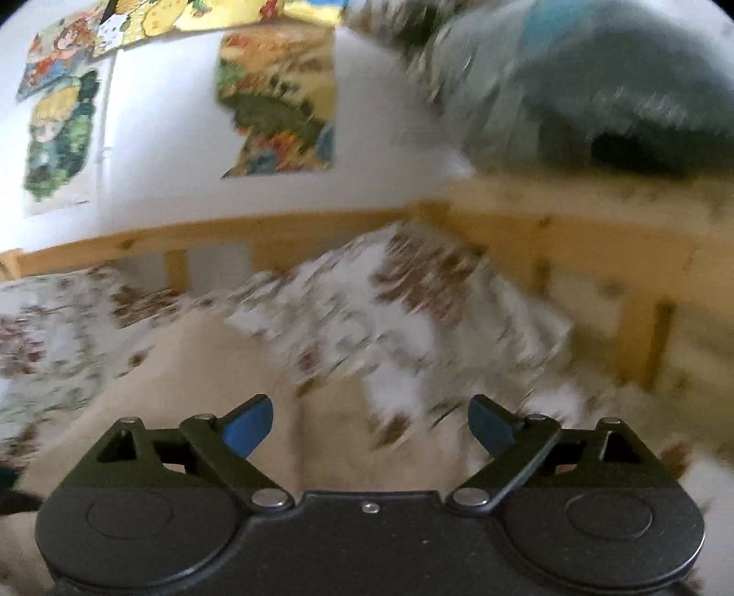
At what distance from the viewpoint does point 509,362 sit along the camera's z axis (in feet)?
1.12

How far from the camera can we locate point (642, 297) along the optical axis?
9.43 inches

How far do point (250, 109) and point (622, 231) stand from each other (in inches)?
27.67

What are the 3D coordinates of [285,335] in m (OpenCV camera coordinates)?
(-0.113, 0.026, 0.438)

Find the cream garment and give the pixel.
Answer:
[207, 367]

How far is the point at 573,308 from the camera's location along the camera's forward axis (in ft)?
1.16

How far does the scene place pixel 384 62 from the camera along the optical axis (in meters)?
0.62

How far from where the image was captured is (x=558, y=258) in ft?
1.15

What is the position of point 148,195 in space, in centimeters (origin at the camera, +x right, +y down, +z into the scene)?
(-48.5, -26.1, 59.7)

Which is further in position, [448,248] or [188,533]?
[448,248]

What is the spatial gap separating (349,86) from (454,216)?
0.38 meters

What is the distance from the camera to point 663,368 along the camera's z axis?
233 millimetres

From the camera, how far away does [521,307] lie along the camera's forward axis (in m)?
0.38

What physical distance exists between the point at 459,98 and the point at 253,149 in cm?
44.6

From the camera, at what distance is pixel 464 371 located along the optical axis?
13.54 inches

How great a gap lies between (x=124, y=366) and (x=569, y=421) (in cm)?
51.2

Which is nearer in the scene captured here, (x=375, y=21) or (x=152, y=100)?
(x=375, y=21)

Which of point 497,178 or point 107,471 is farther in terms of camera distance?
point 497,178
